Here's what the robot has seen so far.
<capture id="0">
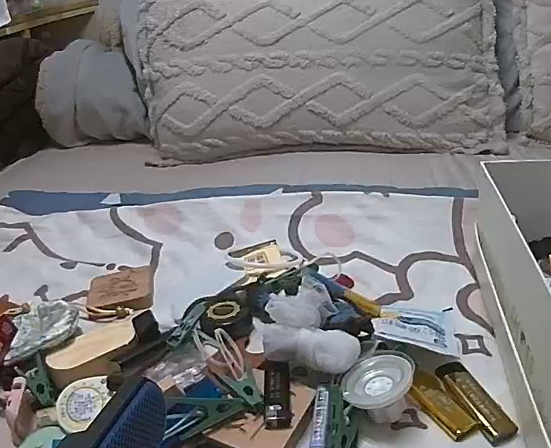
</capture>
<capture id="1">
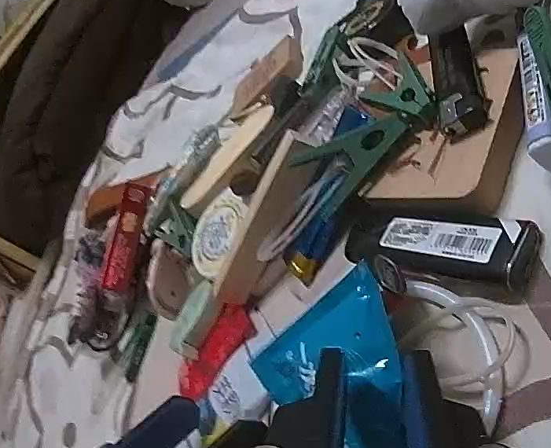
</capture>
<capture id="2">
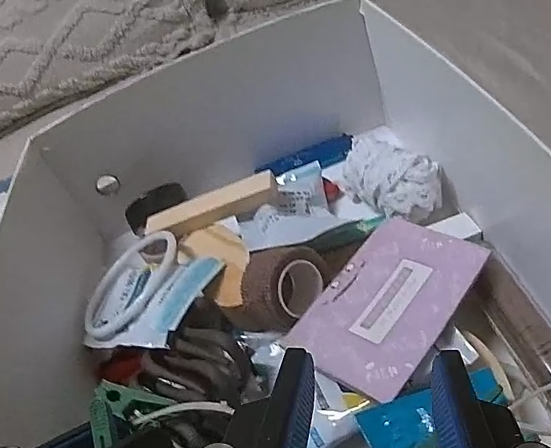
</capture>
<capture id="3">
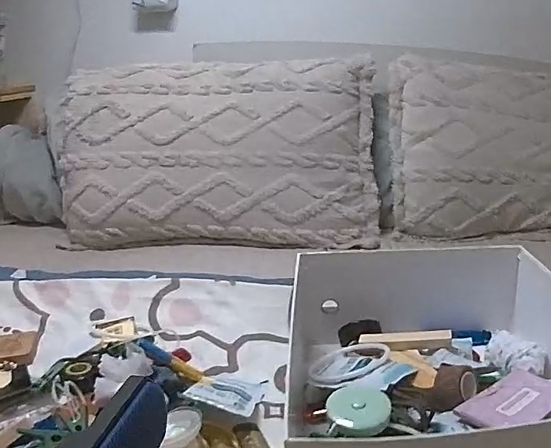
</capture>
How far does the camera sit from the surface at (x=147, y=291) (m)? about 0.635 m
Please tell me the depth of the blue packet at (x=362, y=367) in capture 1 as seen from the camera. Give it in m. about 0.132 m
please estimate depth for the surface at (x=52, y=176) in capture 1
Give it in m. about 0.726 m
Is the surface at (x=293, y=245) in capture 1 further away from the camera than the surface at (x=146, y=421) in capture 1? yes
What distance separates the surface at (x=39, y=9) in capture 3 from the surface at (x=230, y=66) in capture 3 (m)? about 0.854 m
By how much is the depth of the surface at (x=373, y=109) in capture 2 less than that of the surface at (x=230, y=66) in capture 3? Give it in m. 0.612 m
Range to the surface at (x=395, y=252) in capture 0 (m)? about 0.494 m
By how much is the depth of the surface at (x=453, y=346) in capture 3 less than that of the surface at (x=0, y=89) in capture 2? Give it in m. 0.172 m
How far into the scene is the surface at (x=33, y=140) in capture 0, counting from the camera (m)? about 0.992 m
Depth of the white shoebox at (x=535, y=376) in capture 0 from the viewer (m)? about 0.268 m
